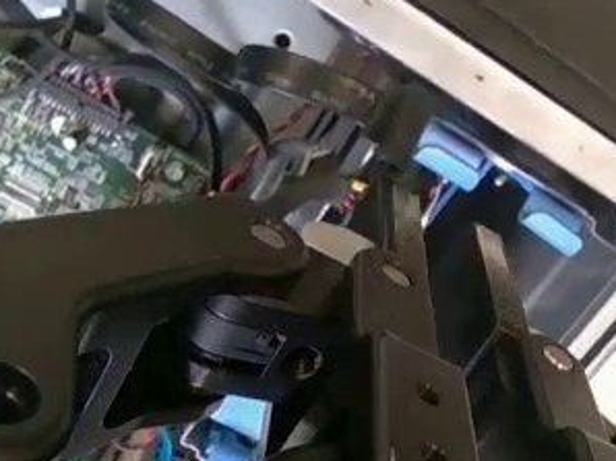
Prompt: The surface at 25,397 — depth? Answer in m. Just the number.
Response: 0.074

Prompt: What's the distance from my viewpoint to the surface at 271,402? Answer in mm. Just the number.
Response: 113

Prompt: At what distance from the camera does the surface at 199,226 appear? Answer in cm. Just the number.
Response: 10.8

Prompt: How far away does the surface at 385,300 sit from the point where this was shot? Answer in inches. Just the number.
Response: 4.4

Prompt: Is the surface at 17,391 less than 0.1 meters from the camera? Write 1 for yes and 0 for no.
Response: 1

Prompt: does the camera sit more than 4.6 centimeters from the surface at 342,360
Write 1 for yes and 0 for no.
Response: 1

